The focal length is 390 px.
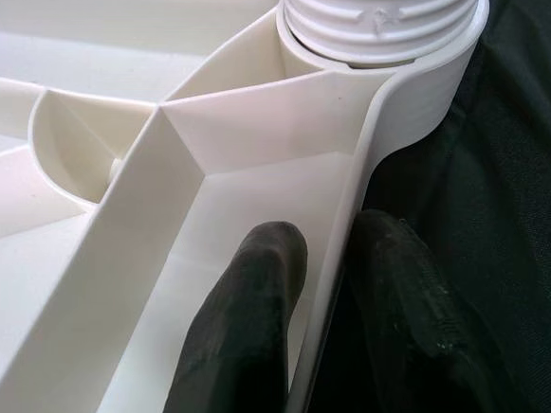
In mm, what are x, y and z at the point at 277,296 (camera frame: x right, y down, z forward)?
(0, 15, 65)

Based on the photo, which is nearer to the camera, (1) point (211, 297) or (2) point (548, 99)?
(1) point (211, 297)

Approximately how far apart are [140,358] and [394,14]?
0.12 meters

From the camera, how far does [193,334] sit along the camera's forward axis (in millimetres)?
66

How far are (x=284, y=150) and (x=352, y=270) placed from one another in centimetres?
5.9

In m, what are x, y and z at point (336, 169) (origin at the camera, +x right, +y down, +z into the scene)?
(0.020, -0.012, 0.127)

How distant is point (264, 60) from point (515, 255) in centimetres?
10.0

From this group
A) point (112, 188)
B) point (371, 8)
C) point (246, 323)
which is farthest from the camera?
point (112, 188)

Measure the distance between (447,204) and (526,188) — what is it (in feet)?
0.07

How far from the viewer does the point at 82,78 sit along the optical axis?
0.18 m

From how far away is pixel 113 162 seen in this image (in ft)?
0.47

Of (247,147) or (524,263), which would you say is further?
(247,147)

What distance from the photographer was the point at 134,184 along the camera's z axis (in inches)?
4.70

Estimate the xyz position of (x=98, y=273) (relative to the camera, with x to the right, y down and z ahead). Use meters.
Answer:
(-0.049, 0.019, 0.109)

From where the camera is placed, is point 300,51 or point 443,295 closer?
point 443,295

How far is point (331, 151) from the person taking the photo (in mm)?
129

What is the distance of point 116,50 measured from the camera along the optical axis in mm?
190

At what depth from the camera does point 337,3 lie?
0.09 m

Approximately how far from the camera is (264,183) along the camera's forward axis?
0.14m

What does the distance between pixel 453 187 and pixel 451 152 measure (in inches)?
0.49

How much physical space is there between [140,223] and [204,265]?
25mm

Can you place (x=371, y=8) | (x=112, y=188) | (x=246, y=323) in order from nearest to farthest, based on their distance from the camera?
1. (x=246, y=323)
2. (x=371, y=8)
3. (x=112, y=188)

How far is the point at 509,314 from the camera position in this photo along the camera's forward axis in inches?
3.73
